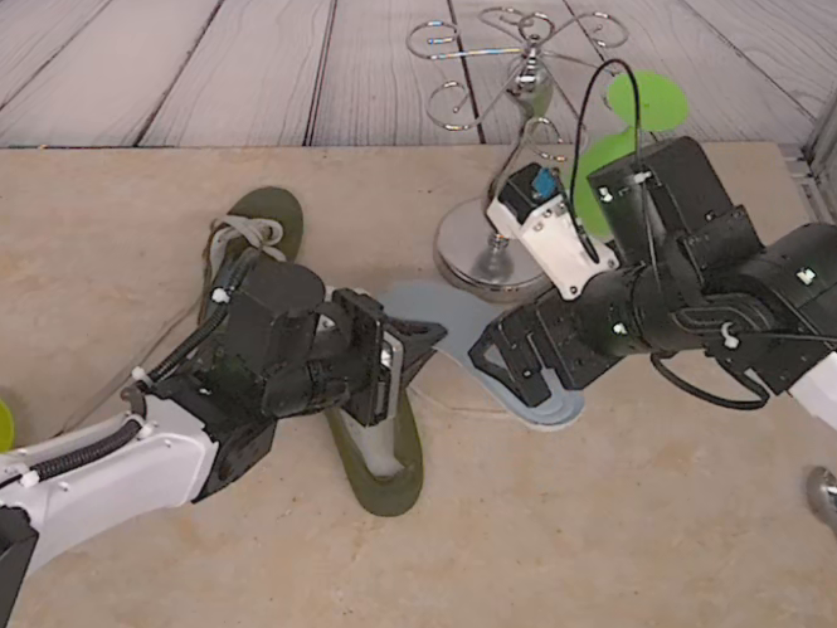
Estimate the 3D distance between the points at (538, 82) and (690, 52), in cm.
34.9
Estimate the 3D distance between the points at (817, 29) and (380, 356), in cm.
74.5
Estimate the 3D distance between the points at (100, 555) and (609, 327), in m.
0.548
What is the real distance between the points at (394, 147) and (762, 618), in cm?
68.1
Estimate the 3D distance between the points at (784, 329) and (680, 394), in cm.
15.9
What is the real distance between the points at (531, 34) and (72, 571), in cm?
66.2
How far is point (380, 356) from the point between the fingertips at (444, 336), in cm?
10.0
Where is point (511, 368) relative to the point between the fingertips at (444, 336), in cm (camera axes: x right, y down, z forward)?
2.0, -0.1, -19.2
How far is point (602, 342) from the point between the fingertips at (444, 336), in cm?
22.3
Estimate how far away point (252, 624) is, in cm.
85.6
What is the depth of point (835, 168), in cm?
125.9
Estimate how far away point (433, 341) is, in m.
0.804
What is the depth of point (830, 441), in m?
0.491
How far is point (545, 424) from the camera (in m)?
0.717
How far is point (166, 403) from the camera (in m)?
0.646
